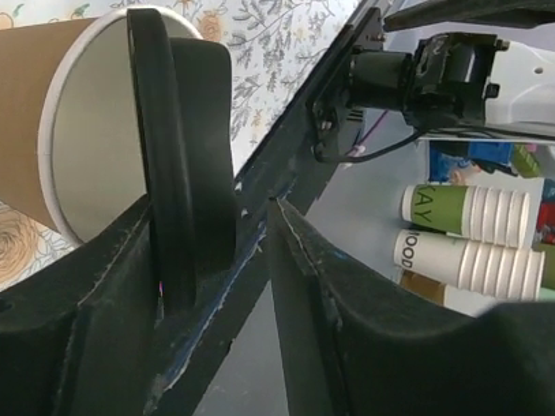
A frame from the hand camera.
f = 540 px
<question>What lateral offset separates the cup located at [29, 108] from the gripper's fingertips?
1: 5 centimetres to the right
2: 5 centimetres to the left</question>
<answer>2</answer>
<question>gripper pushed 1 centimetre where it points... still short of the cup located at [29, 108]?
1: Yes
2: No</question>
<answer>1</answer>
